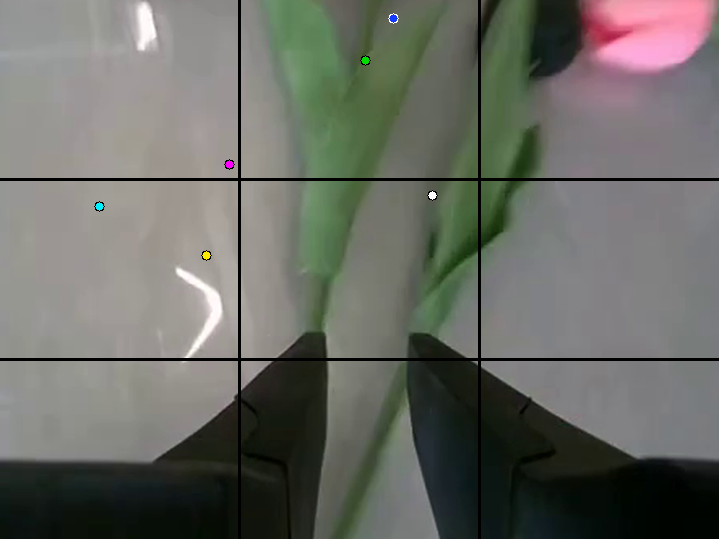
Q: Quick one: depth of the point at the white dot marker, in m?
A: The camera sees the point at the white dot marker at a depth of 0.162 metres.
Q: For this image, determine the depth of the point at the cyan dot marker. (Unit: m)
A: The camera is separated from the point at the cyan dot marker by 0.130 metres.
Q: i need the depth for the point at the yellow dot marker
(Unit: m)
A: Seen from the camera, the point at the yellow dot marker lies at a depth of 0.135 metres.
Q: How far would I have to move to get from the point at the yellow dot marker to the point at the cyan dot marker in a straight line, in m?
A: The estimated distance from the point at the cyan dot marker to the point at the yellow dot marker is 0.030 metres.
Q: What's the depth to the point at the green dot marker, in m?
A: In camera coordinates, the point at the green dot marker has a depth of 0.166 metres.
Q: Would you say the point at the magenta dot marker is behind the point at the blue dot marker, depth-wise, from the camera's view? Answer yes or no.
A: no
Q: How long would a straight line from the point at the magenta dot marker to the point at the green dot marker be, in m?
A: From the point at the magenta dot marker to the point at the green dot marker it is 0.057 metres.
